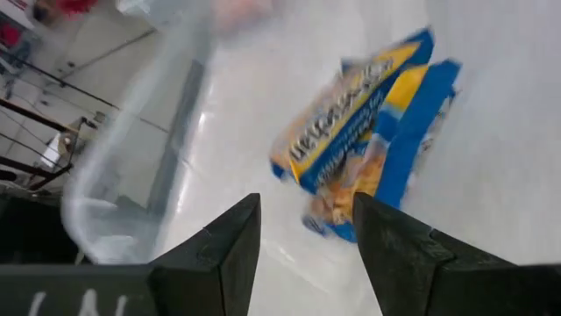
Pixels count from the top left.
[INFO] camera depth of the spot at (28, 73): 3738 millimetres.
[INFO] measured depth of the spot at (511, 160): 210 millimetres.
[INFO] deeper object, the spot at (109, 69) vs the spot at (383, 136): The spot at (109, 69).
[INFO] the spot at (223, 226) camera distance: 76 millimetres.
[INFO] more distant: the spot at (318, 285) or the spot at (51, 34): The spot at (51, 34).
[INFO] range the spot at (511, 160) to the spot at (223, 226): 231 millimetres.
